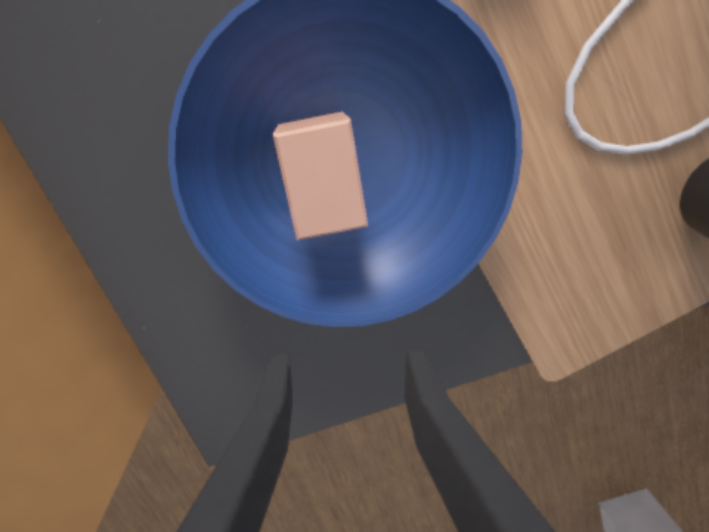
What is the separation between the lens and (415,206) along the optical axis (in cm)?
27.4

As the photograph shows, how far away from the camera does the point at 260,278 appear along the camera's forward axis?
25.4cm

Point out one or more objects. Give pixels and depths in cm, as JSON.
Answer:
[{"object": "bowl", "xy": [406, 144], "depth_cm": 26.3}, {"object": "block", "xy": [321, 175], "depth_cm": 21.3}]

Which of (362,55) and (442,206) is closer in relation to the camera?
(362,55)

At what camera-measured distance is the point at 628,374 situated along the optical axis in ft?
4.085

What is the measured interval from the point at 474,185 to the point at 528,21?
89mm

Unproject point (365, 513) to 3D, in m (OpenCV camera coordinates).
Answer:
(0.029, 0.702, 1.342)

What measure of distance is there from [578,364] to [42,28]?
0.379 metres

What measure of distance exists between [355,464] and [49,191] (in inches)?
46.41

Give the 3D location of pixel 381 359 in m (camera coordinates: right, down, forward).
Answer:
(0.018, 0.064, 0.322)

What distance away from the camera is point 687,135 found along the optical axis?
0.910ft

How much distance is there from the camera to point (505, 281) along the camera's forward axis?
0.306 metres

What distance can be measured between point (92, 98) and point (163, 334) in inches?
5.70

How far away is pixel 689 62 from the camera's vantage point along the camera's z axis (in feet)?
0.876

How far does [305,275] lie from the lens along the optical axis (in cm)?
26.8

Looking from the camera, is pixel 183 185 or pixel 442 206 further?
pixel 442 206

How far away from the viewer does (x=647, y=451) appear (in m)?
1.351
